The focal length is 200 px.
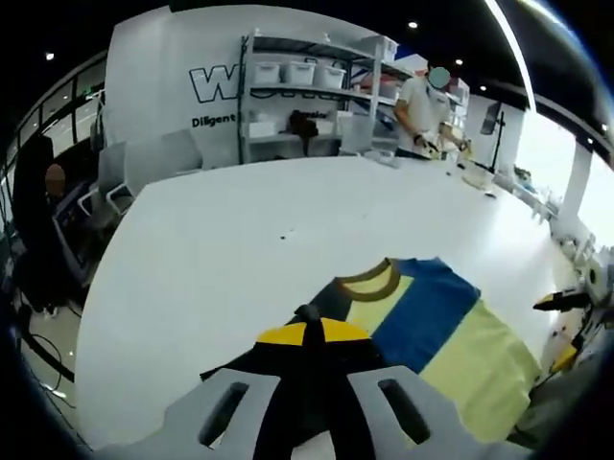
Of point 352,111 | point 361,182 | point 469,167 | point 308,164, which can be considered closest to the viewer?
point 361,182

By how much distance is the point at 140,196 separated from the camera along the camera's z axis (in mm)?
585

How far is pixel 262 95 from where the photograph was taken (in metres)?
2.05

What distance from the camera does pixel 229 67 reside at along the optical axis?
5.458 feet

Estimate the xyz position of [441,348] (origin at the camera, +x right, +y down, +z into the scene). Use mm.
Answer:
(190, 174, 216)

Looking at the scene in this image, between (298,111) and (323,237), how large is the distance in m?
2.51

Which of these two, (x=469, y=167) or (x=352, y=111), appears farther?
(x=352, y=111)

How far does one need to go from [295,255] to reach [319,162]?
672 mm

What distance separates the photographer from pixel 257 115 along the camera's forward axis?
1.85m

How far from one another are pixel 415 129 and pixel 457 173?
44.3cm

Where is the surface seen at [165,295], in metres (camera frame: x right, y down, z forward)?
(-0.251, 0.112, 0.269)

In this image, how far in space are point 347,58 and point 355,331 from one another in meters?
3.09

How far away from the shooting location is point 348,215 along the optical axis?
52.9 centimetres

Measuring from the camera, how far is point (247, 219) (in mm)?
480

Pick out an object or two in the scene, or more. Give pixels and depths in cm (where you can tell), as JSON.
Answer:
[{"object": "dark fabric", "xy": [307, 373]}, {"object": "shirt", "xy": [451, 346], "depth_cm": 21.6}, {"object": "person", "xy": [422, 110], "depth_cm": 114.4}]

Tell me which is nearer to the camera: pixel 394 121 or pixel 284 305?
pixel 284 305

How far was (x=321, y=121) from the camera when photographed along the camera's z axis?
2.14 meters

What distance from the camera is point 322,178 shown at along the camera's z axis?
29.58 inches
